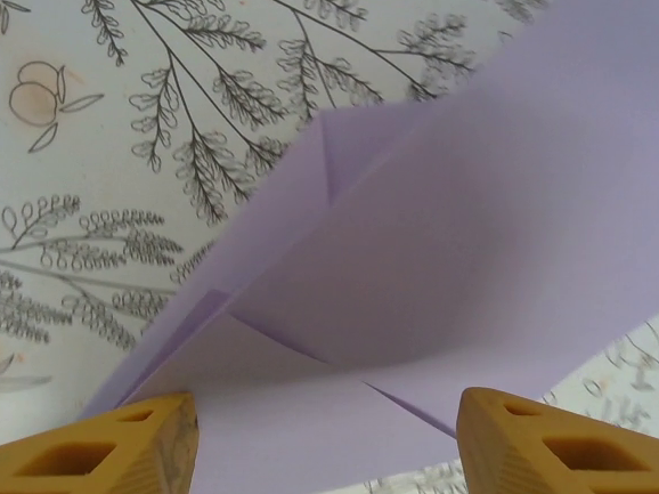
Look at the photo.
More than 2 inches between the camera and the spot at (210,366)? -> yes
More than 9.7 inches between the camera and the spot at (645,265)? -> no
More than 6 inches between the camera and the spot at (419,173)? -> no
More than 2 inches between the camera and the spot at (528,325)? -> yes
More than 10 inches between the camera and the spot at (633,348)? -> no
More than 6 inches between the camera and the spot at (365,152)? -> no
